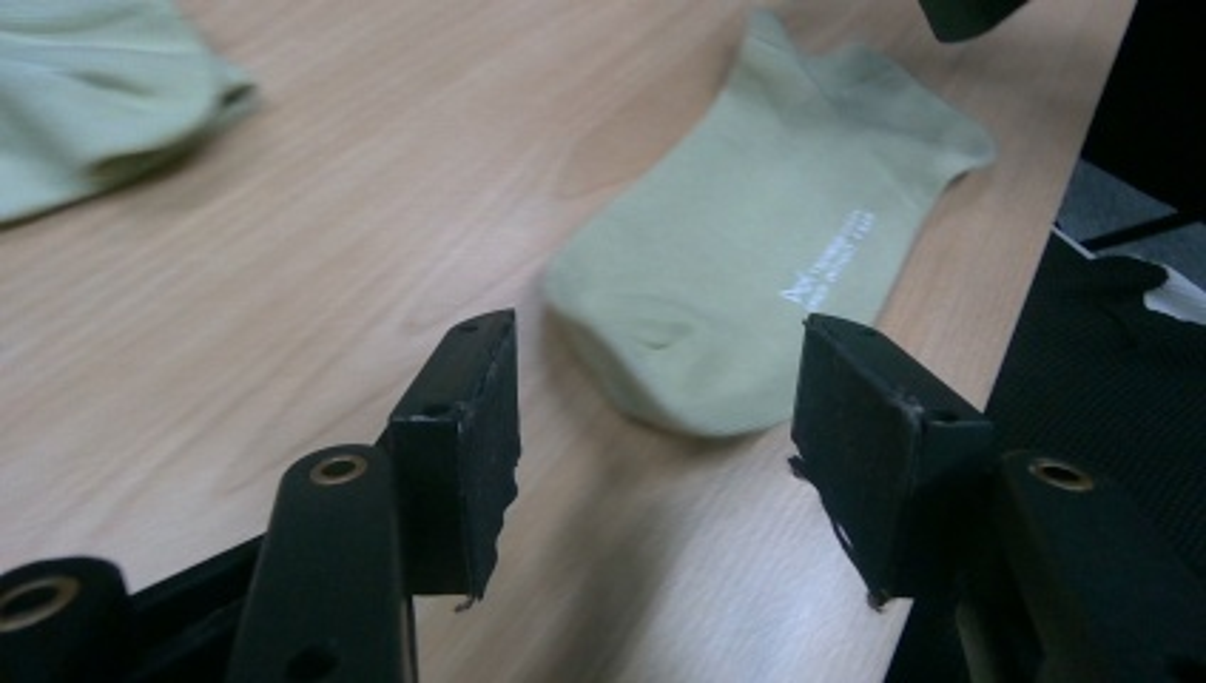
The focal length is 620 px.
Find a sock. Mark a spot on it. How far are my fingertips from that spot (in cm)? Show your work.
Where the fingertips would meet: at (655, 383), depth ≈ 11.4 cm
Sock: at (760, 231), depth ≈ 18.0 cm
Forward = object depth − fingertip depth = 18.0 − 11.4 = 6.6 cm
Right of the fingertips ≈ 3.6 cm
Down from the fingertips ≈ -4.0 cm
Distance = √(forward² + right² + down²) = √(6.6² + 3.6² + (-4.0)²) = 8.5 cm
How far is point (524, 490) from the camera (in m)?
0.130
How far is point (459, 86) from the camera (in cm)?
19.3
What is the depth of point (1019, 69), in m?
0.262
